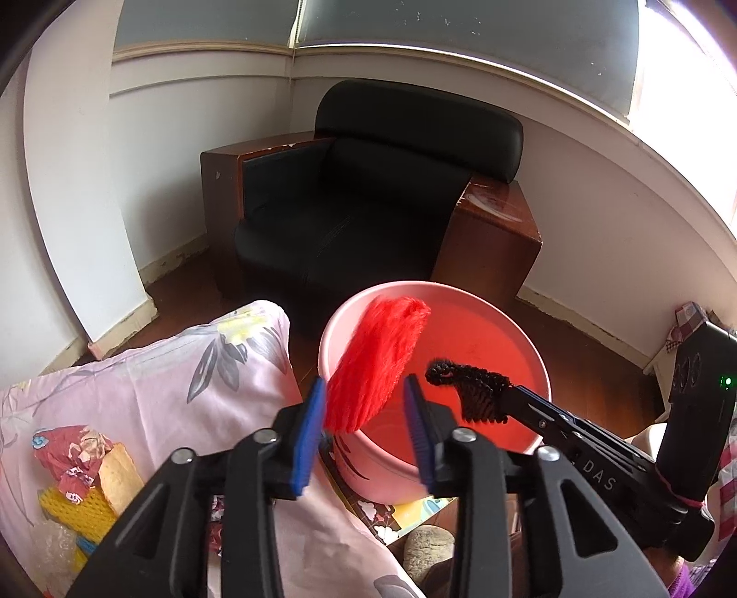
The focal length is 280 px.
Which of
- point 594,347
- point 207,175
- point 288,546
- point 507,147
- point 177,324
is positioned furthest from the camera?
point 594,347

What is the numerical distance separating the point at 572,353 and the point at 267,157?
55.58 inches

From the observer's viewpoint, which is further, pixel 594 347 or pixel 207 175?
pixel 594 347

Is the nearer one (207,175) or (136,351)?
(136,351)

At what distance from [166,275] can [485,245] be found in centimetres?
121.7

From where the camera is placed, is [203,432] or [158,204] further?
[158,204]

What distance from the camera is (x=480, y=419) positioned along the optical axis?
0.18 metres

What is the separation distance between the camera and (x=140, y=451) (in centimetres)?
15.9

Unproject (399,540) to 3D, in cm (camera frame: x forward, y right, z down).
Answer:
(48.7, 7.5, 51.6)

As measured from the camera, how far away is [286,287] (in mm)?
721

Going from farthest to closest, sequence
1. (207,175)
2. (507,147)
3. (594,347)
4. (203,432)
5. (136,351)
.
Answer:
(594,347), (507,147), (207,175), (136,351), (203,432)

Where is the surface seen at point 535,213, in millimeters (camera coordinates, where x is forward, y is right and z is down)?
(1001, 719, -420)

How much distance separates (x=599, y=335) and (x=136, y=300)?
2049 mm

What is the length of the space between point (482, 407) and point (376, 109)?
108.6cm

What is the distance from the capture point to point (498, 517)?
0.151 ft

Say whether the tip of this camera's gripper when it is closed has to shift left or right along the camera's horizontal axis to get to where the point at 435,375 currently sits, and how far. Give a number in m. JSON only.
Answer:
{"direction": "right", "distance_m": 0.049}

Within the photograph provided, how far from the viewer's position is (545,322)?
116.6 cm

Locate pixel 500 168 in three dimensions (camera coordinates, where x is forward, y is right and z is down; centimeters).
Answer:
(80.3, 45.5, -49.2)

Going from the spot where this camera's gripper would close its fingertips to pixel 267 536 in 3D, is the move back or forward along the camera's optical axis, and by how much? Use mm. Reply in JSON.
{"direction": "back", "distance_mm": 86}

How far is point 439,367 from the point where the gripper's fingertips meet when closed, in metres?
0.08

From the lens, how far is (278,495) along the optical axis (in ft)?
0.21

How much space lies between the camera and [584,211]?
87.3cm

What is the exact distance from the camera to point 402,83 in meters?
0.90

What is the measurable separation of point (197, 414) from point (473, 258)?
19.81 inches

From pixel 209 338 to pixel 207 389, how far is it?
0.166ft

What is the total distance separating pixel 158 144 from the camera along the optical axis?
0.72 m

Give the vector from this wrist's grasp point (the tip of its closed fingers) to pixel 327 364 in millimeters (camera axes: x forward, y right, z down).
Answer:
(88, -30, 6)
